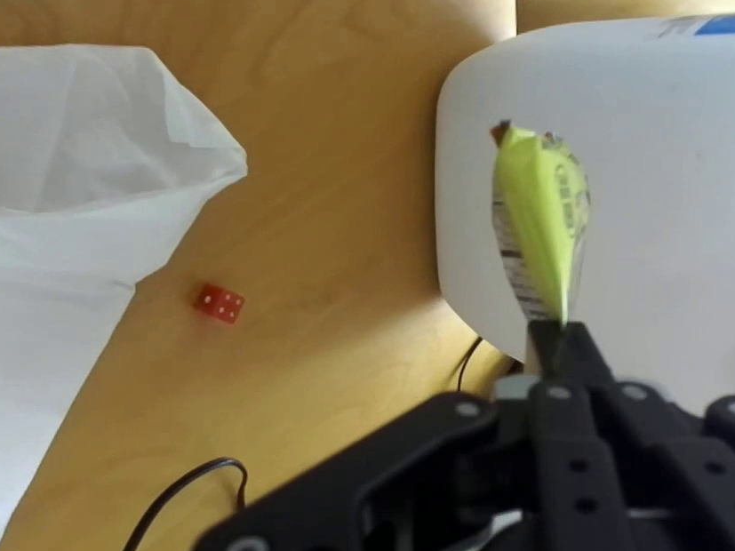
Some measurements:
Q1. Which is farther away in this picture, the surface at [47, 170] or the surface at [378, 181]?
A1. surface at [378, 181]

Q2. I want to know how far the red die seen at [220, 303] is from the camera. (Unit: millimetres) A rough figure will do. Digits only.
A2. 327

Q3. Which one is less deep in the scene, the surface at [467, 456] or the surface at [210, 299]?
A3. surface at [467, 456]

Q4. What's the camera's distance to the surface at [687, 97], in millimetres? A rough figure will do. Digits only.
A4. 296

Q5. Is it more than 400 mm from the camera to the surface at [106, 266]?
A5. no

